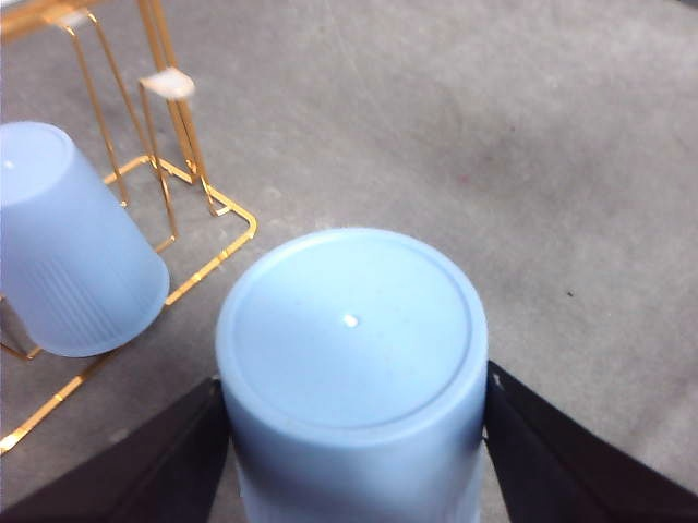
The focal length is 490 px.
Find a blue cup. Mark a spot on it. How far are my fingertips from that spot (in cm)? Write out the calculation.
Where the fingertips would meet: pixel (361, 381), depth ≈ 12.3 cm
Blue cup: pixel (352, 332), depth ≈ 10.0 cm
Forward = object depth − fingertip depth = 10.0 − 12.3 = -2.3 cm
Right of the fingertips ≈ -0.2 cm
Down from the fingertips ≈ -1.5 cm
Total distance = √(forward² + right² + down²) = √((-2.3)² + (-0.2)² + (-1.5)²) = 2.8 cm
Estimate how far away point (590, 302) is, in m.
0.37
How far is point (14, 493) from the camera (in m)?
0.27
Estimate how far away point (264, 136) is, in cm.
45.2
